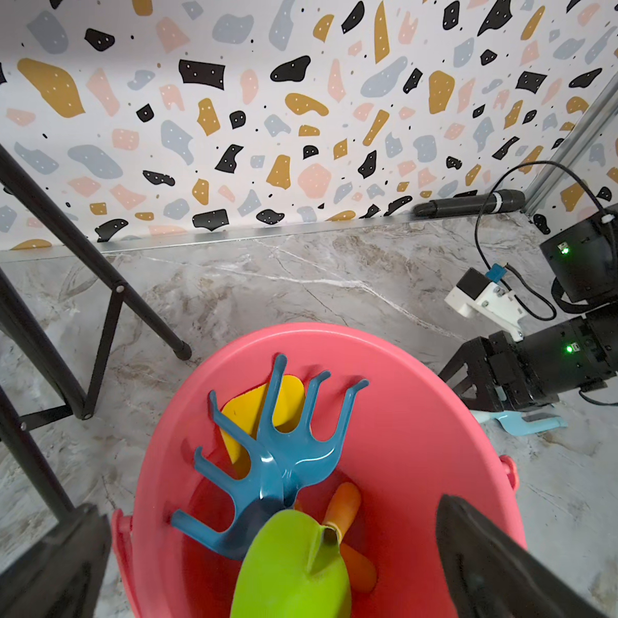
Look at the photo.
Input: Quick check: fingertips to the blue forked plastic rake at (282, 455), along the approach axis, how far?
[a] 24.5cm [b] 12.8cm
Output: [b]
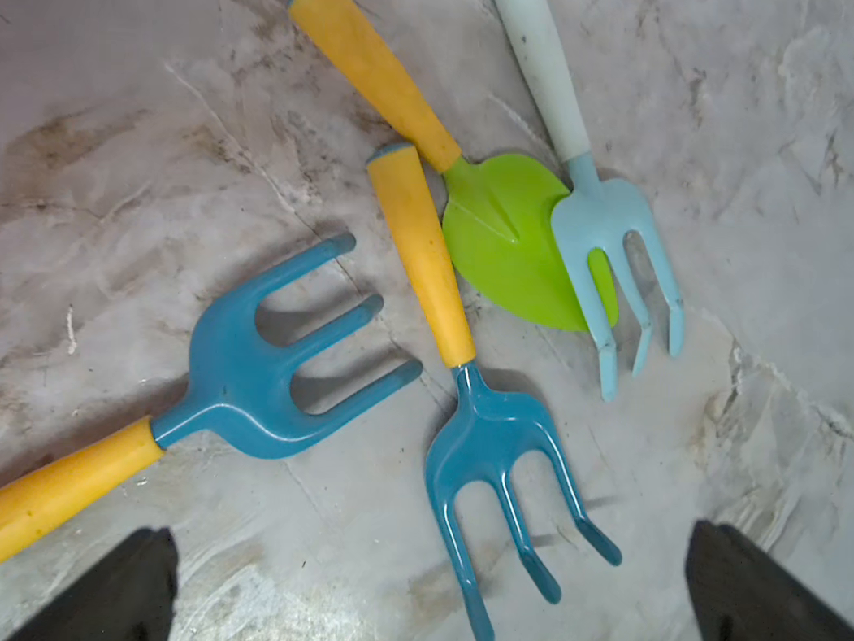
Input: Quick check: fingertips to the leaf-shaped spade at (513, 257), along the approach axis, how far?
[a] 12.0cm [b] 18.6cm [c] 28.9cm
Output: [b]
